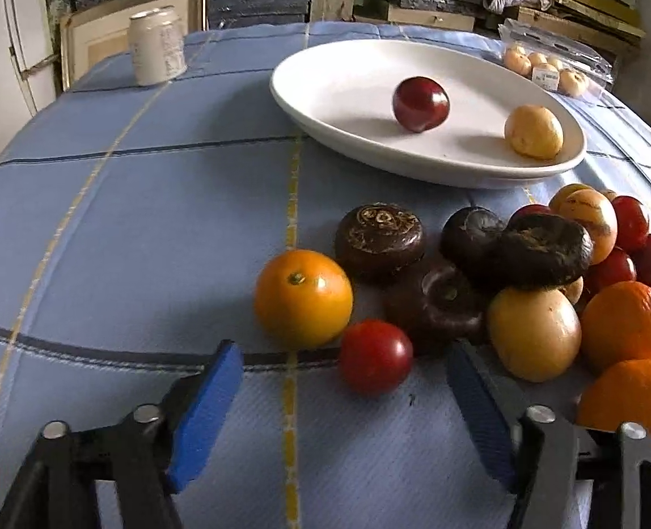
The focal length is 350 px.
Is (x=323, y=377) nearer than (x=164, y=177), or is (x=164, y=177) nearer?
(x=323, y=377)

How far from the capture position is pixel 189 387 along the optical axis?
87mm

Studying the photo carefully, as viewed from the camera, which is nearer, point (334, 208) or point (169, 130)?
point (334, 208)

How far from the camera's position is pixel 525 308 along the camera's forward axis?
0.389 ft

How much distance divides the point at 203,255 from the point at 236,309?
1.50 inches

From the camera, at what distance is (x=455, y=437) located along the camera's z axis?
114mm

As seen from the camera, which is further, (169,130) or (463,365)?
(169,130)

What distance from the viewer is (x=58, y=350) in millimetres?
130

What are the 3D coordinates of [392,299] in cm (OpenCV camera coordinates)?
(2.6, 1.4, 13.7)

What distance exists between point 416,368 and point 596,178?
238 millimetres

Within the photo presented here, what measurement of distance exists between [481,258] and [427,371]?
5.4cm

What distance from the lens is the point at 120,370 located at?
128 millimetres

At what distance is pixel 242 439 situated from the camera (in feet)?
0.38

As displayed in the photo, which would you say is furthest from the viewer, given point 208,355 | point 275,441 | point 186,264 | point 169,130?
point 169,130

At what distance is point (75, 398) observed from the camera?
0.383ft

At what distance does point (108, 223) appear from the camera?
0.606 feet

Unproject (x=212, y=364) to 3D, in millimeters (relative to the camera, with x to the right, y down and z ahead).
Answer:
(-34, 30, 99)

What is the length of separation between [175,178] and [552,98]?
1.079ft

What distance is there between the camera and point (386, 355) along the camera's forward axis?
4.45 inches

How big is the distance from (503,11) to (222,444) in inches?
59.35

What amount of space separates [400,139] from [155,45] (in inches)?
11.33

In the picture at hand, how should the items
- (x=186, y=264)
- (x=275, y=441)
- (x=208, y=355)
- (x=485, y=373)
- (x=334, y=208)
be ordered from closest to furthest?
(x=485, y=373), (x=275, y=441), (x=208, y=355), (x=186, y=264), (x=334, y=208)

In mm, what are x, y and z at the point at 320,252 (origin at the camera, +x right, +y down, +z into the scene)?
(-2, -6, 172)
